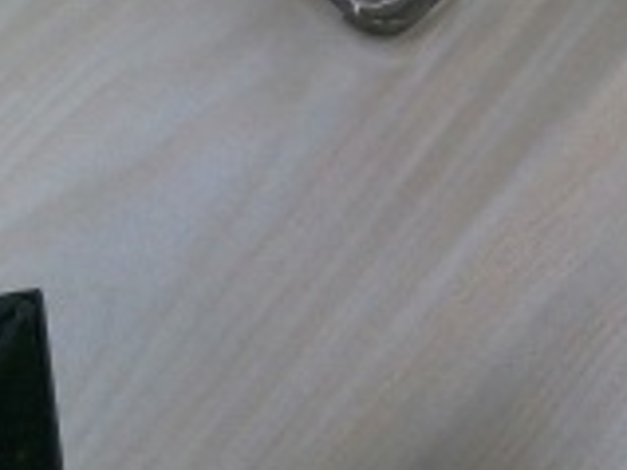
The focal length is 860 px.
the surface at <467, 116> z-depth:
17.4 cm.
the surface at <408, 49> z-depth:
17.9 cm.
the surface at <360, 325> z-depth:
16.3 cm.
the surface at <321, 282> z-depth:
16.6 cm.
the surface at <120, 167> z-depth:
17.5 cm.
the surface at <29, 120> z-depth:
17.9 cm.
